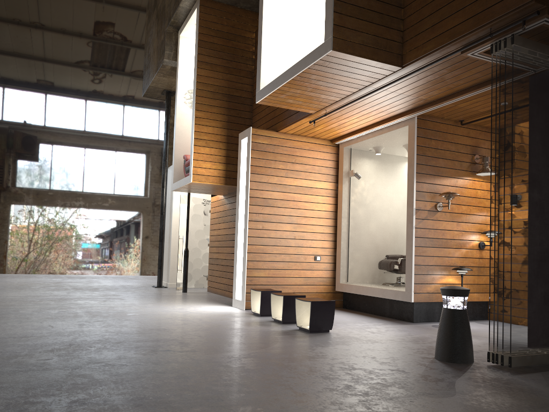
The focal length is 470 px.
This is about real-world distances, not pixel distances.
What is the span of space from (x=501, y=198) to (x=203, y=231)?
8904mm

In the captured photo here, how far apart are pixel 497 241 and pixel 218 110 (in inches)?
241

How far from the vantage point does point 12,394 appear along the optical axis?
3.00 metres

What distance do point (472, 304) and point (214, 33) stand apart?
6705mm

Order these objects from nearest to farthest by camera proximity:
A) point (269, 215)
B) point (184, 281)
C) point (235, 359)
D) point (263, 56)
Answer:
point (235, 359), point (263, 56), point (269, 215), point (184, 281)

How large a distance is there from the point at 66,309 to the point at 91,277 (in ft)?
28.3

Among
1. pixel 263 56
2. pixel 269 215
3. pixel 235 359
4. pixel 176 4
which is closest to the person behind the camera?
pixel 235 359

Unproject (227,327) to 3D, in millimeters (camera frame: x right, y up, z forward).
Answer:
(-598, -1231, 5983)

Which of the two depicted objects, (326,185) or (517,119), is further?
(326,185)

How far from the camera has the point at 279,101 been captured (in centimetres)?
659

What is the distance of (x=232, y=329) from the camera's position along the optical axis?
231 inches

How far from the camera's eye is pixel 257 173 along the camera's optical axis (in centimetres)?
806

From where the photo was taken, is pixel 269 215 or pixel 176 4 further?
pixel 176 4

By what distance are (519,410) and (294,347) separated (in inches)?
89.5

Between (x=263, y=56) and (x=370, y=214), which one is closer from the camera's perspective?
(x=263, y=56)

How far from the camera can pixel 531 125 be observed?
171 inches

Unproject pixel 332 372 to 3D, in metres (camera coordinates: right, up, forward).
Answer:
(0.47, -1.15, 3.84)

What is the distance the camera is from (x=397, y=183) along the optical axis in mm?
9102

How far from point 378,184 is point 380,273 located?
1.67 m

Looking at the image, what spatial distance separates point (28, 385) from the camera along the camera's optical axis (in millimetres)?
3198

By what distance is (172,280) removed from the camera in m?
12.2

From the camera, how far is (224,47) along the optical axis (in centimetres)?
915

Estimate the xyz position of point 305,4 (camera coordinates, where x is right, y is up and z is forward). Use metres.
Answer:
(0.46, 3.30, 6.95)
